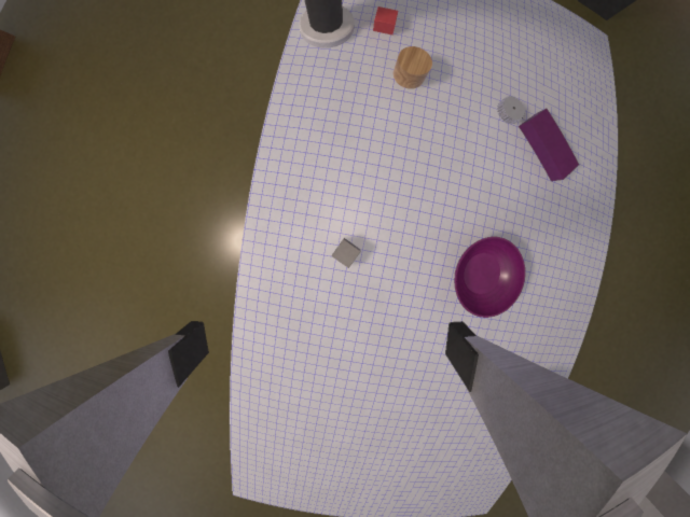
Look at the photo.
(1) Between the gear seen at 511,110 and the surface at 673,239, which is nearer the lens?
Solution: gear seen at 511,110
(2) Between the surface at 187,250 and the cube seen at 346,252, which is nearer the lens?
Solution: cube seen at 346,252
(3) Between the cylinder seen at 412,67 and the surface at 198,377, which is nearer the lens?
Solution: cylinder seen at 412,67
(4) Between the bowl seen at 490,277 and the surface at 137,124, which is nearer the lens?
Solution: bowl seen at 490,277
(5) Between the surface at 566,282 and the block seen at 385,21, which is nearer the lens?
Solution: block seen at 385,21
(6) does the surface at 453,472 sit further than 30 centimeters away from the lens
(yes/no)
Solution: yes
